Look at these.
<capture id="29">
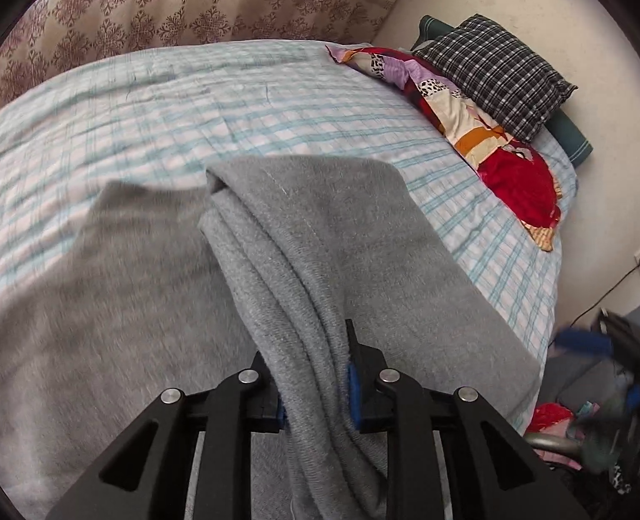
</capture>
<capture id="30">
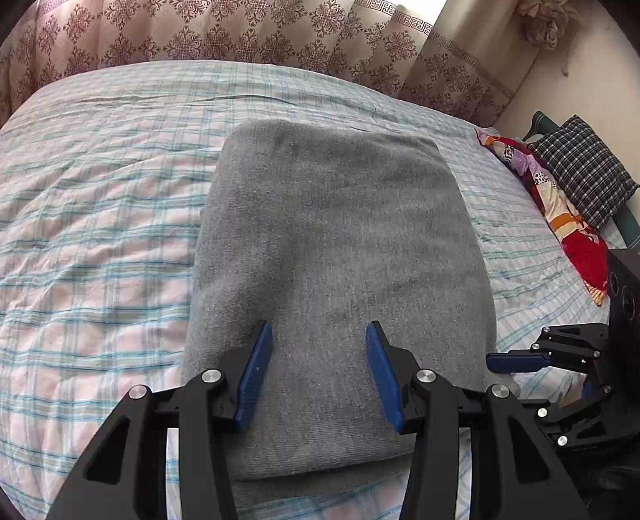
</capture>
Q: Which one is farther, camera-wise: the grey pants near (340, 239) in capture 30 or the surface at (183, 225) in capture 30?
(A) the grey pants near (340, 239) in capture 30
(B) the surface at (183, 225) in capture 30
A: B
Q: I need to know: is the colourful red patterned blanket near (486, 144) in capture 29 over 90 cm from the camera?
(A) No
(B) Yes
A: A
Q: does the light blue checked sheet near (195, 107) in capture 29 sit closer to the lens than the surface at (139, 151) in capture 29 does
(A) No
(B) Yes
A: A
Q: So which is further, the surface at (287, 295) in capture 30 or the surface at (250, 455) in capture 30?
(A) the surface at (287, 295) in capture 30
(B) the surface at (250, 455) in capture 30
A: A
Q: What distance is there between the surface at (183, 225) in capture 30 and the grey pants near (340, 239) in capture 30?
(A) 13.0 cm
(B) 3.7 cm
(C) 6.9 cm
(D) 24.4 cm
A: A
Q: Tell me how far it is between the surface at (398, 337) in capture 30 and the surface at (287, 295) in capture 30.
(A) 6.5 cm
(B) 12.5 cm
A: A
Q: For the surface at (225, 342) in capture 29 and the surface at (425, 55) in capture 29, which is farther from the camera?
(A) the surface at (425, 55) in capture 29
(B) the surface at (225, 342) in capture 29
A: A
